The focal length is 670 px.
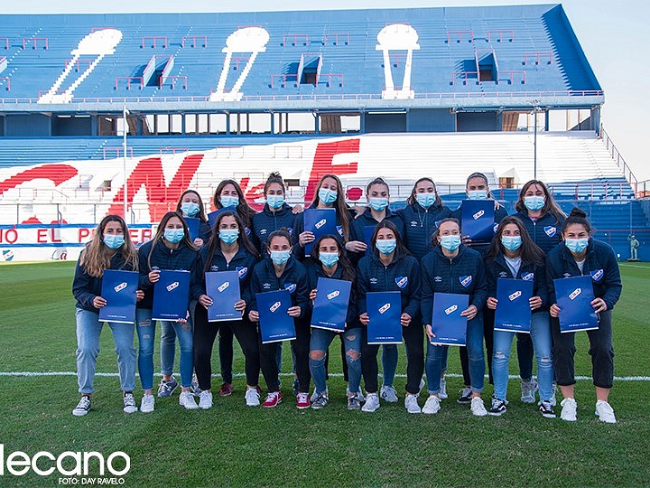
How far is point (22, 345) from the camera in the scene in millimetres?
8438

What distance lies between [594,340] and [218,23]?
44977 mm

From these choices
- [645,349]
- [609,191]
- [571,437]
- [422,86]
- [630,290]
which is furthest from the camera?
[422,86]

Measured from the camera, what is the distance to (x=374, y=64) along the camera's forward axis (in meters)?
41.4

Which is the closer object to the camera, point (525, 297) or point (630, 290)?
point (525, 297)

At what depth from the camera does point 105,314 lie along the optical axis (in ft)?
17.7

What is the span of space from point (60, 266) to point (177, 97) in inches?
687

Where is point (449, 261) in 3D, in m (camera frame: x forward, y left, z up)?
(5.42, -1.01, -0.14)

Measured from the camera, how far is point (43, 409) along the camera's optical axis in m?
5.47

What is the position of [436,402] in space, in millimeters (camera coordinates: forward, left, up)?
(5362, -898, -1276)

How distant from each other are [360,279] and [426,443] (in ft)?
5.03

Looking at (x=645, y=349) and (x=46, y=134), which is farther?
(x=46, y=134)

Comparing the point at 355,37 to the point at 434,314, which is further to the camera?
the point at 355,37

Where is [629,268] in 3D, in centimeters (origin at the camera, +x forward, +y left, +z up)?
(2270, -1045, -85)

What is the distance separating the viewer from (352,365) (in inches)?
218

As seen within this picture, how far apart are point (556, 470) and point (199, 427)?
8.26 ft

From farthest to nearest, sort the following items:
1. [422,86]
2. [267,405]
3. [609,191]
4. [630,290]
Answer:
[422,86]
[609,191]
[630,290]
[267,405]

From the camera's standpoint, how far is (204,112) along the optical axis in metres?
39.4

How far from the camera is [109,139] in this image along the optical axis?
39421mm

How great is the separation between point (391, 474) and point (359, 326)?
5.71 feet

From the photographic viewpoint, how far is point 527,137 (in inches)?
1486

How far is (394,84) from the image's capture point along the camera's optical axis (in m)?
39.5

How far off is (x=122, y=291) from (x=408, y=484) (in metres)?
2.81
